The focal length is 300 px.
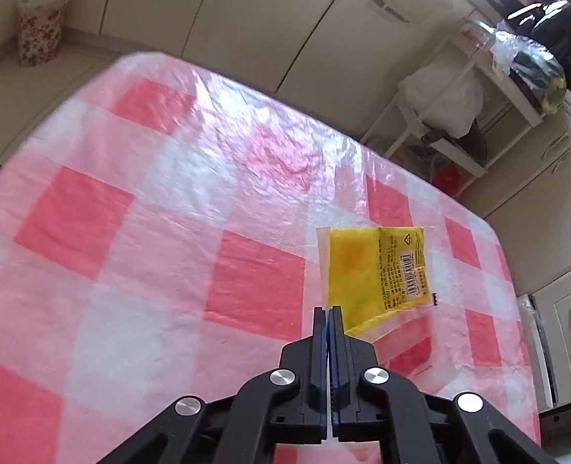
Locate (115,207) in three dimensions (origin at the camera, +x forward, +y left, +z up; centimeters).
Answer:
(14.7, 9.3, 1.3)

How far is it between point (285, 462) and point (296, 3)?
3.305 ft

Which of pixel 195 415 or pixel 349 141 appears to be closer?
pixel 195 415

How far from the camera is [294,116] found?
27.7 cm

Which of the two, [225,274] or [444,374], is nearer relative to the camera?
[225,274]

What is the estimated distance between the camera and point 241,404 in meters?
0.07

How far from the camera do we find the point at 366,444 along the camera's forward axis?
0.13m

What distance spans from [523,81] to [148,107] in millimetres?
908

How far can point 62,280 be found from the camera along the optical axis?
0.11m

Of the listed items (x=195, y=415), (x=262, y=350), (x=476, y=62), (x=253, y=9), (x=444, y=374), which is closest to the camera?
(x=195, y=415)

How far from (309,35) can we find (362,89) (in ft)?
0.86

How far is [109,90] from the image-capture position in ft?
0.61

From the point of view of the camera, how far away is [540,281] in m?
0.61

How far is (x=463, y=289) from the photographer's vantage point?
0.25 m

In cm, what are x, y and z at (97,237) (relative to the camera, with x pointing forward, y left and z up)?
(13.3, 9.7, -0.2)

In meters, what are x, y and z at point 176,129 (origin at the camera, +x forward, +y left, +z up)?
(0.198, 0.079, 0.073)

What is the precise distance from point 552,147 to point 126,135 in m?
1.06

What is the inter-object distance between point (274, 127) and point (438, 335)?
0.717 feet

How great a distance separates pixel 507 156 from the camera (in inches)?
31.93

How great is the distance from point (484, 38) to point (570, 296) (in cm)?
71.6

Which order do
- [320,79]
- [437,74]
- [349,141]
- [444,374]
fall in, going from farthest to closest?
[320,79]
[437,74]
[349,141]
[444,374]

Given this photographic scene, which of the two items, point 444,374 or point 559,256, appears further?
point 559,256

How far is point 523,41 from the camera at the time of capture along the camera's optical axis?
0.57 m
